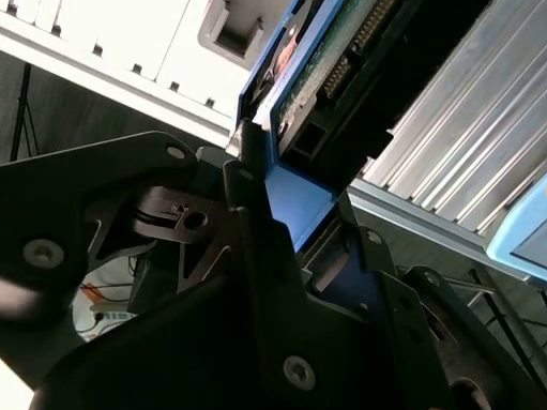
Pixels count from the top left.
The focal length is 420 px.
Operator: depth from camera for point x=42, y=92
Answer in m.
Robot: 1.192 m
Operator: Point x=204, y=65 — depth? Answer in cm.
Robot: 41.9 cm
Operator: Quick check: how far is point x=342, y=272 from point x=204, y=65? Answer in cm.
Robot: 35.0 cm
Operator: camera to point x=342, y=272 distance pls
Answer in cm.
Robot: 11.8 cm
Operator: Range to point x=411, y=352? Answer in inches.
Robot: 3.3 in
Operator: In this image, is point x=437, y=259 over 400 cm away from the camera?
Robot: no
